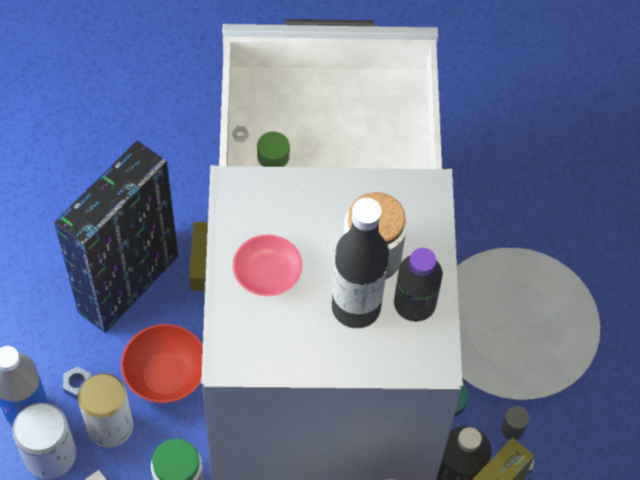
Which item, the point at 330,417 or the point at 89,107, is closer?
the point at 330,417

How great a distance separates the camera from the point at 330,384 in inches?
68.43

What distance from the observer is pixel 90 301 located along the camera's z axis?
7.024 ft

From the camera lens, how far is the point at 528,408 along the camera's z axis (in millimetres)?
2174

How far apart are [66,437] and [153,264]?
311 millimetres

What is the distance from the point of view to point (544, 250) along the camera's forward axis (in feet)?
7.547

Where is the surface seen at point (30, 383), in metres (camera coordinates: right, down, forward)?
(-0.393, 0.195, 2.022)

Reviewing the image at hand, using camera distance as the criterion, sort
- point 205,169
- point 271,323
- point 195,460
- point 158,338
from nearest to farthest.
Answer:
1. point 271,323
2. point 195,460
3. point 158,338
4. point 205,169

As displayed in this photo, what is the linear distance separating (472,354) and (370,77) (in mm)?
452

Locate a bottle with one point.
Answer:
(360,268)

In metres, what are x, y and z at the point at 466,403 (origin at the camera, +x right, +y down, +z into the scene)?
(0.212, 0.237, 2.157)

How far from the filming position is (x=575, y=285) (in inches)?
88.82

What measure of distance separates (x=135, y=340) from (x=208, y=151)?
362 mm

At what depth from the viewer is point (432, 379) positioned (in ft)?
5.724

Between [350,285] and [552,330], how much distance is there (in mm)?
640

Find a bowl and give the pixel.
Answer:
[267, 265]

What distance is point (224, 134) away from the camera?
192.4 centimetres

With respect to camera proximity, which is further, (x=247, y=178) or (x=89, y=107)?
(x=89, y=107)

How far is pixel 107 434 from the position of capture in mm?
2079
